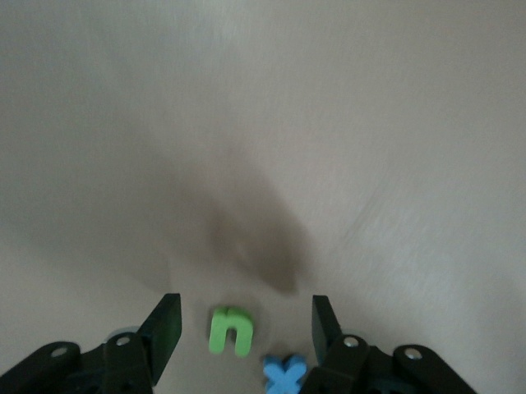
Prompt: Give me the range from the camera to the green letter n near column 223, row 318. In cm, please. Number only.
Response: 17.2

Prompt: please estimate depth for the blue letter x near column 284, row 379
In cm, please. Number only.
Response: 17.9

